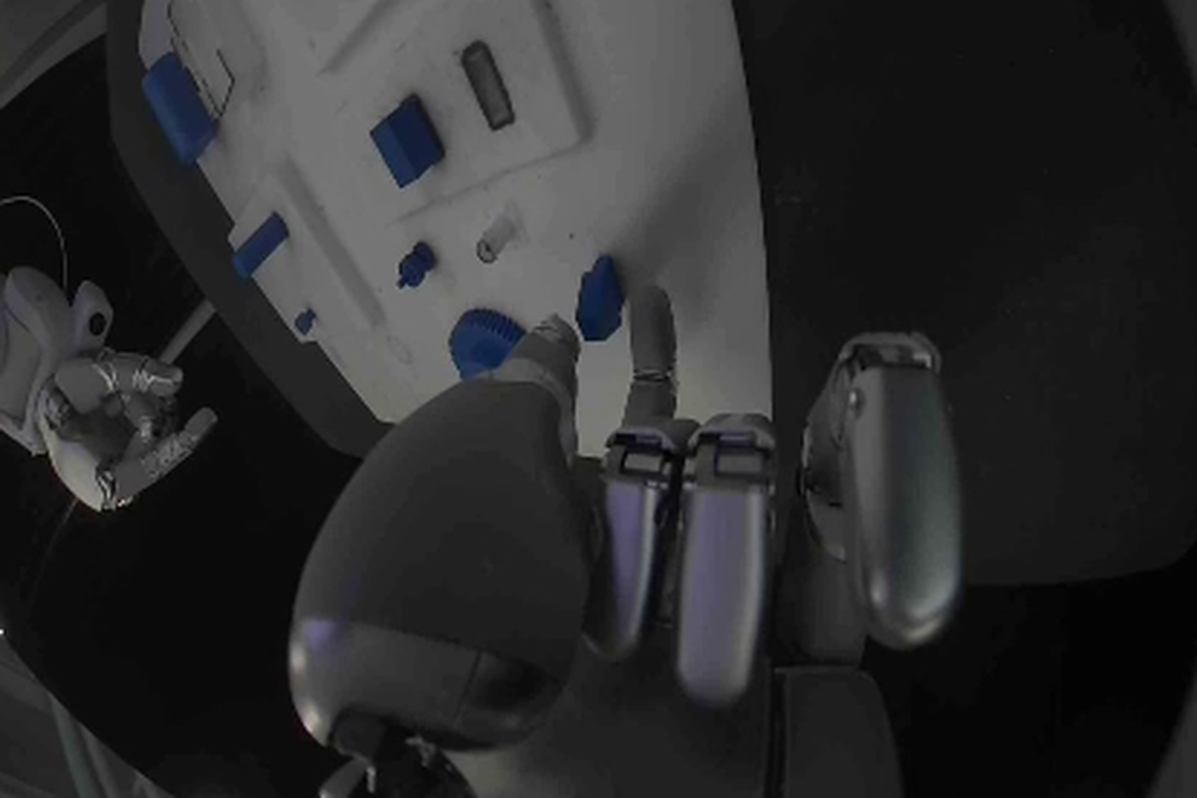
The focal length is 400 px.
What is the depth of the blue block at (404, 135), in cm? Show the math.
Actual size ≈ 2.0 cm
Endpoints: (394, 115), (422, 172)
Apparent size = √((422 − 394)² + (172 − 115)²) = 64 px
Depth = focal length × actual size ÷ apparent size = 400 × 2.0 ÷ 64 = 12.5 cm
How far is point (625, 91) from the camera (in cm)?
10.9
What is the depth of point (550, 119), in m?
0.116
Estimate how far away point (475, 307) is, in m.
0.209
